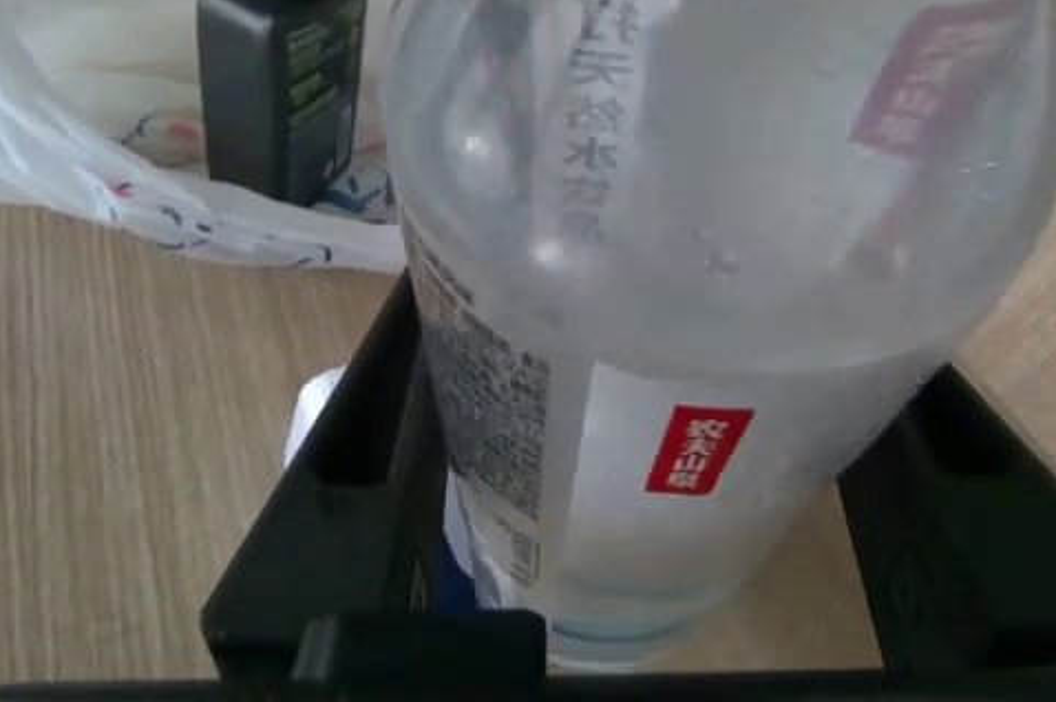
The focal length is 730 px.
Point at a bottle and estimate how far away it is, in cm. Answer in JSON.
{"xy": [281, 14], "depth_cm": 25.4}
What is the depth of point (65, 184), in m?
0.263
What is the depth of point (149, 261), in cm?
29.1
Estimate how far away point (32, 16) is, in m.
0.304
